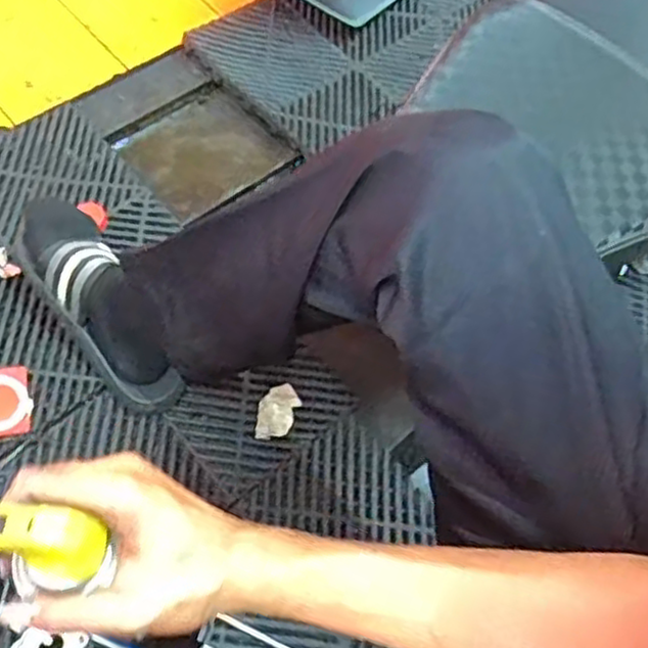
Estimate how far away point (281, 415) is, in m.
0.847
